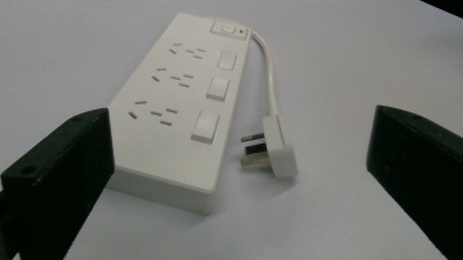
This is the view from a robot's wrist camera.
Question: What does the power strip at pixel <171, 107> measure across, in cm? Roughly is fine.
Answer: 8

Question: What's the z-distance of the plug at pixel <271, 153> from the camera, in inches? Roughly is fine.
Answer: 7

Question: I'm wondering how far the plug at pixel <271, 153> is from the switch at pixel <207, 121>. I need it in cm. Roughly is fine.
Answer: 5

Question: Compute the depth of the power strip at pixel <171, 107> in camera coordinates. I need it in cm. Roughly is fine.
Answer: 21

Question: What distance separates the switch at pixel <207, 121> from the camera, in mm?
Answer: 205

